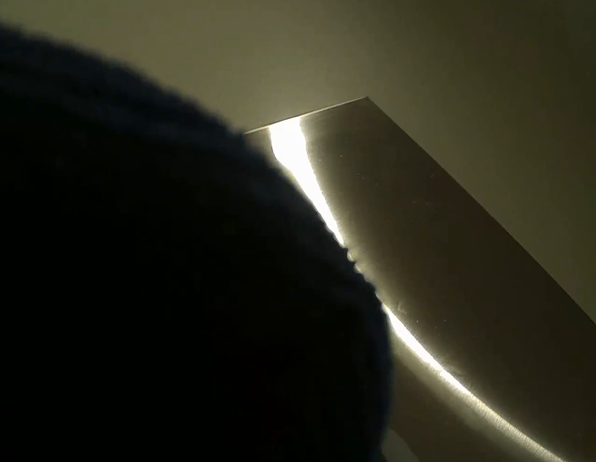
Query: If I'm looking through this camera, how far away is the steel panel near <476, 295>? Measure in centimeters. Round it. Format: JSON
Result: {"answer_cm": 26}
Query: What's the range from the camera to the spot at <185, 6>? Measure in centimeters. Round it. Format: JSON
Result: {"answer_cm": 44}
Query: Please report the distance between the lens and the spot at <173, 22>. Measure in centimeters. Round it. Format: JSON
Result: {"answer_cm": 41}
